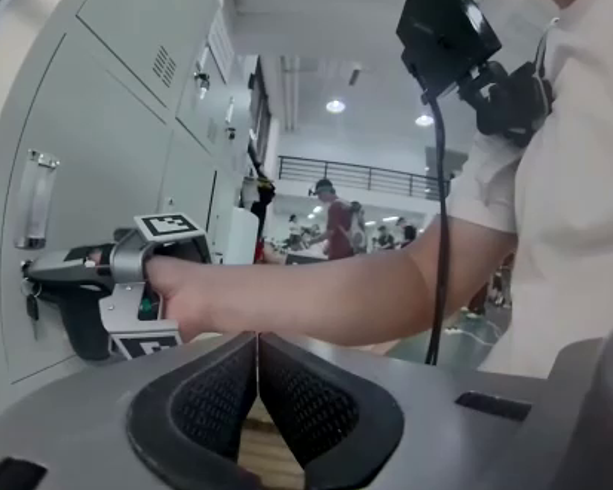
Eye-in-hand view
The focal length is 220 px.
**What's the camera's distance to the surface at <226, 155>?**
76.1cm.

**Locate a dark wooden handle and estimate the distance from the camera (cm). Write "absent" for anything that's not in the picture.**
absent

**At which pixel can you see a door, and how far away, in cm? Write "absent" for anything that's not in the picture.**
<100, 141>, 20.8cm

